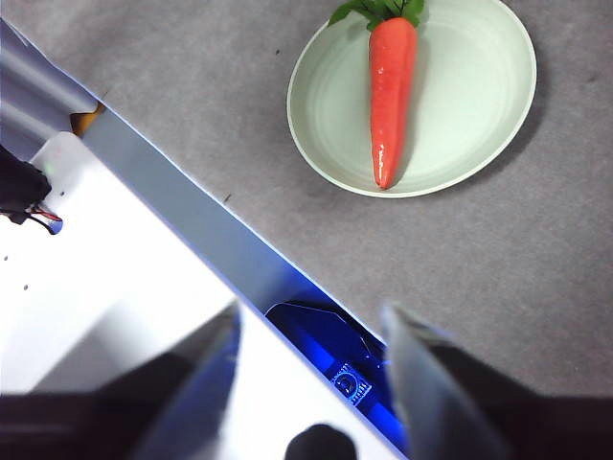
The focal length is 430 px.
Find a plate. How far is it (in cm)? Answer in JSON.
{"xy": [475, 66], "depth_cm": 35.8}
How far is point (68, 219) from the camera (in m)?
0.455
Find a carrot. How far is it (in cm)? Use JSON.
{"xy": [393, 18], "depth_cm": 36.7}
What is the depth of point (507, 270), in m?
0.308
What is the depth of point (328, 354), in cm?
94.9
